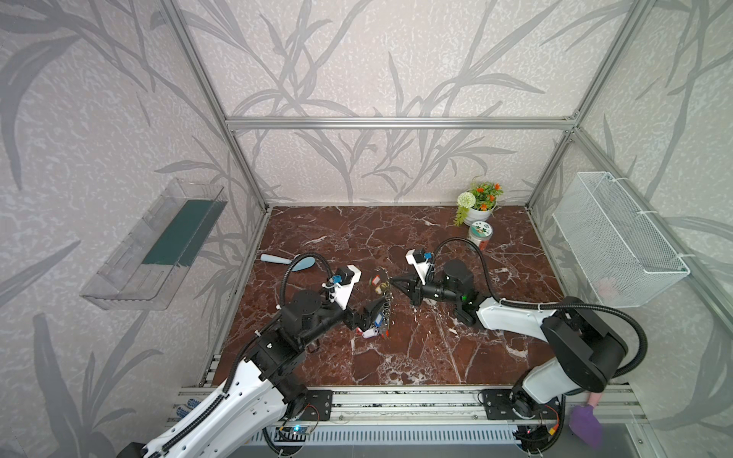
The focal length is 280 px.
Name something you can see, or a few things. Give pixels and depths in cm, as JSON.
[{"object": "potted artificial flower plant", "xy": [477, 203], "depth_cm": 106.6}, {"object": "white wire mesh basket", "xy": [620, 267], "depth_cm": 78.9}, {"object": "purple pink toy shovel", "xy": [583, 422], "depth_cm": 71.8}, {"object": "aluminium base rail", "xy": [370, 415], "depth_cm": 74.1}, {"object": "blue dotted work glove", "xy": [192, 403], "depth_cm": 75.4}]
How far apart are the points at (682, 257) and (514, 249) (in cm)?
50.4
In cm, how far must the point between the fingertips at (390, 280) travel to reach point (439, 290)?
14.5
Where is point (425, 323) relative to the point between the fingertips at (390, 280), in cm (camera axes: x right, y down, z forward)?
11.4, 15.6, 10.1
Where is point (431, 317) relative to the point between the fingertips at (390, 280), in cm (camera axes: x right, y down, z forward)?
13.5, 14.2, 11.0
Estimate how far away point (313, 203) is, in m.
1.27
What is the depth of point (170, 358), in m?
0.75
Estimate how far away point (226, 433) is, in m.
0.53
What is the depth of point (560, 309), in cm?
50.8
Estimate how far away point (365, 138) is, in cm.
104.4
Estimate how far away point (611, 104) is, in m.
0.85
